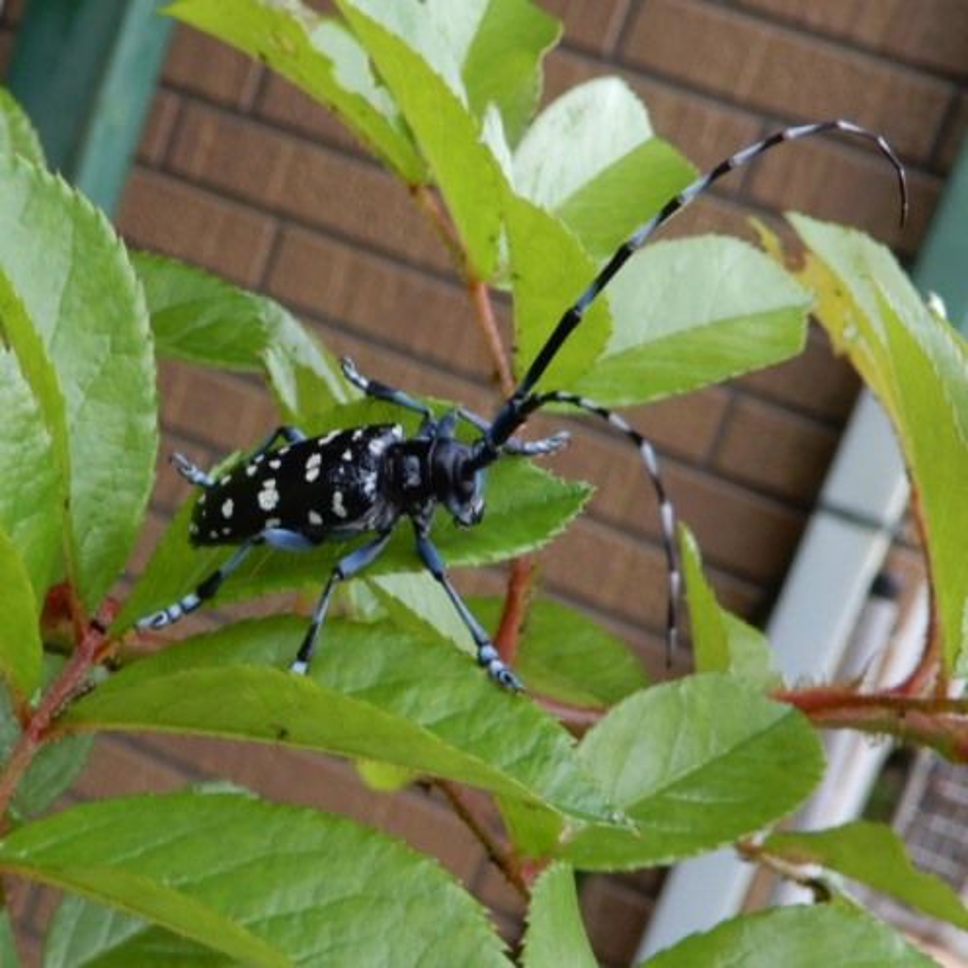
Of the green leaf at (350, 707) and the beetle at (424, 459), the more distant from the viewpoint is the beetle.
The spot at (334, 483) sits 0.23 meters from the camera.
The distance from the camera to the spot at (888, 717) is 0.23 meters.
